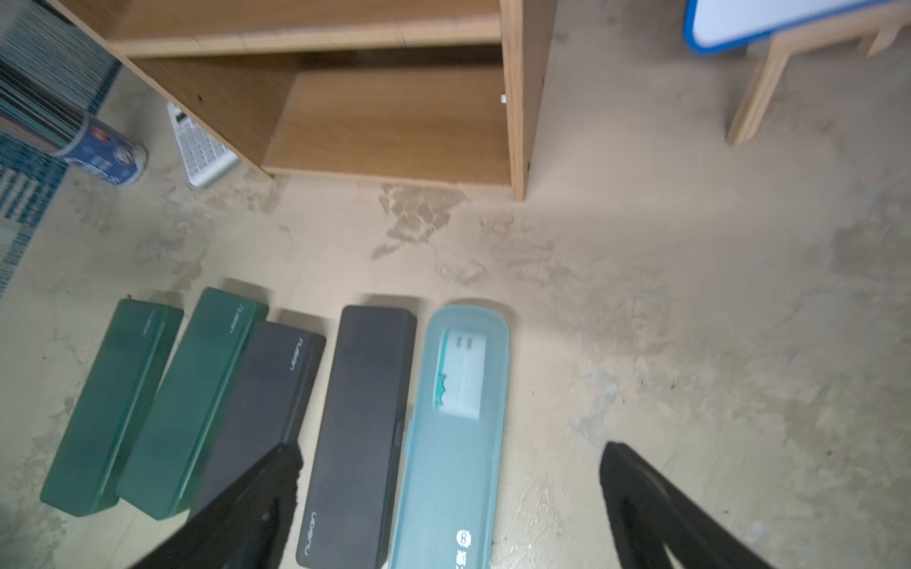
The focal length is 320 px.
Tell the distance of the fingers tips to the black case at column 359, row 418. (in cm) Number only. 20.5
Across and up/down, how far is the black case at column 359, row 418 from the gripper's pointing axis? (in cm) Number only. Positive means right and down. (-7.9, 13.2)
